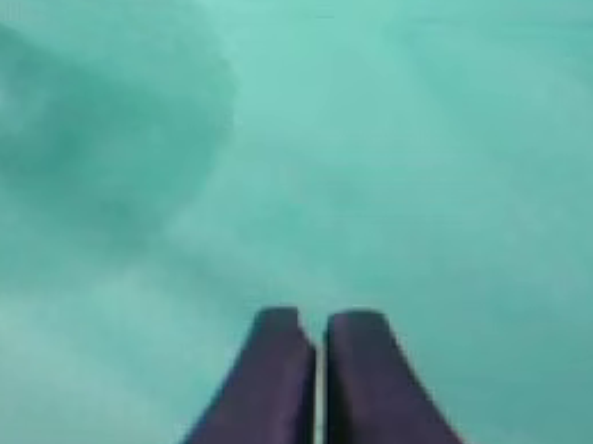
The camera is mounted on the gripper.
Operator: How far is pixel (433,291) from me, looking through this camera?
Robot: approximately 292 millimeters
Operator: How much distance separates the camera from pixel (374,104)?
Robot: approximately 341 millimeters
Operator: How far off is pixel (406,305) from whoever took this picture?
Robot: approximately 289 millimeters
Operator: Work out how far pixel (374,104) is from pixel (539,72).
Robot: approximately 55 millimeters
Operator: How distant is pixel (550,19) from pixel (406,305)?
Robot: approximately 133 millimeters
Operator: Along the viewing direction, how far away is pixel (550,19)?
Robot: approximately 370 millimeters
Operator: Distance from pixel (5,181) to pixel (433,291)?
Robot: approximately 123 millimeters
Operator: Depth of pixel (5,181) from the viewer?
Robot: approximately 318 millimeters
